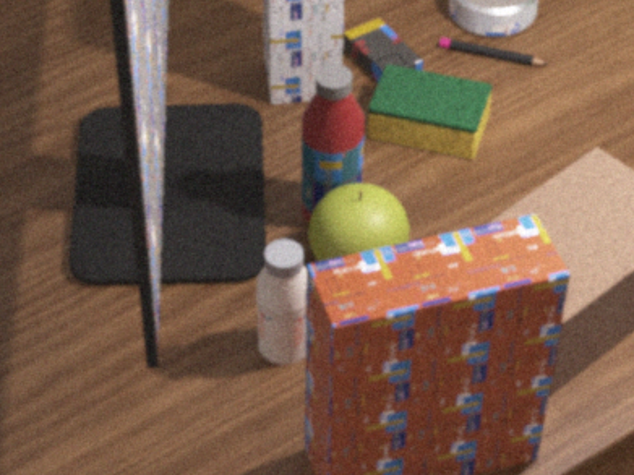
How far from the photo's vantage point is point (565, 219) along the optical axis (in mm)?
1368

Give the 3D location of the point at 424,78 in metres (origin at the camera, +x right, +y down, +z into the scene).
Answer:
(0.097, -0.145, 1.562)

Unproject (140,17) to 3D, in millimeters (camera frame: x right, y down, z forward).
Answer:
(-116, -145, 1102)

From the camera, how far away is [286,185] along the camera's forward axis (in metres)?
1.520

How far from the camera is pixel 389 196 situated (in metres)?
1.415

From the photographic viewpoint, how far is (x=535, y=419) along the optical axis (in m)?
1.277

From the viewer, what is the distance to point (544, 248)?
3.867ft

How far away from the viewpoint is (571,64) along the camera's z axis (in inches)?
64.37

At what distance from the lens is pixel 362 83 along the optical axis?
1.615 meters

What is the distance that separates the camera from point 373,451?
49.00 inches

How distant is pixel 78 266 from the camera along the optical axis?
4.714 ft

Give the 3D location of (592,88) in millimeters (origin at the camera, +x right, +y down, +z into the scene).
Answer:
(257, -140, 1611)

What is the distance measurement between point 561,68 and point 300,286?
439 millimetres
